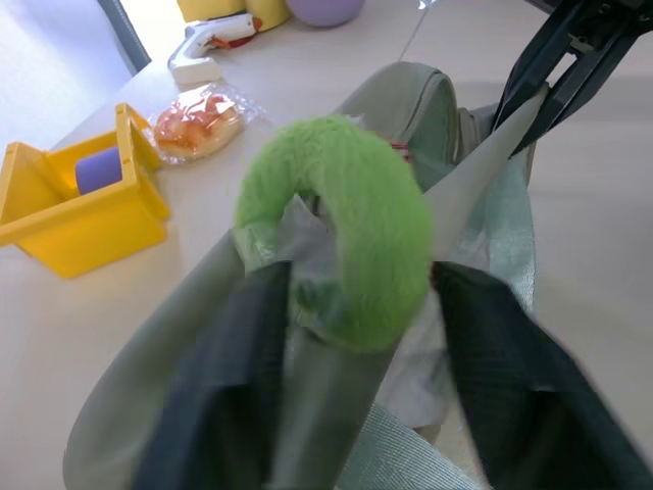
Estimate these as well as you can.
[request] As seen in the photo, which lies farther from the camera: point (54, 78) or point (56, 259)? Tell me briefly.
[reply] Point (54, 78).
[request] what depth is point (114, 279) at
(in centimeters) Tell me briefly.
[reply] About 34.6 centimetres from the camera.
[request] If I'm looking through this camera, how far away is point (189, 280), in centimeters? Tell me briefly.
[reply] Close to 14.2 centimetres.
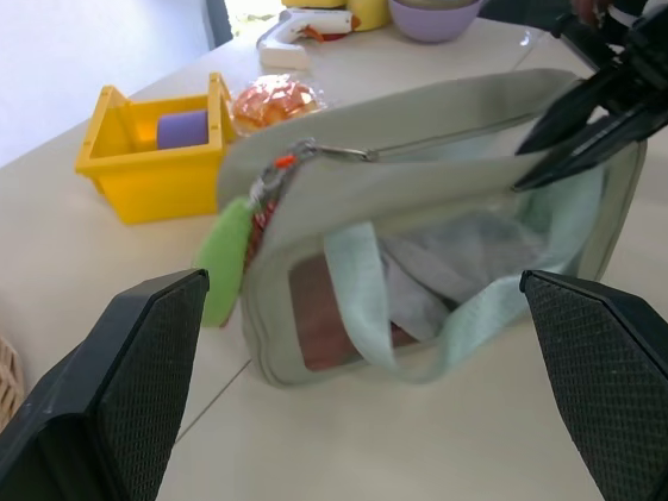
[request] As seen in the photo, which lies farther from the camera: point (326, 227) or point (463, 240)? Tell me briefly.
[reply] Point (463, 240).
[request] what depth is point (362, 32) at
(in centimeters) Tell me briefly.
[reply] About 70.1 centimetres from the camera.
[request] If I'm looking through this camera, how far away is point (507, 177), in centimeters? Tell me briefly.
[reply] Close to 23.4 centimetres.
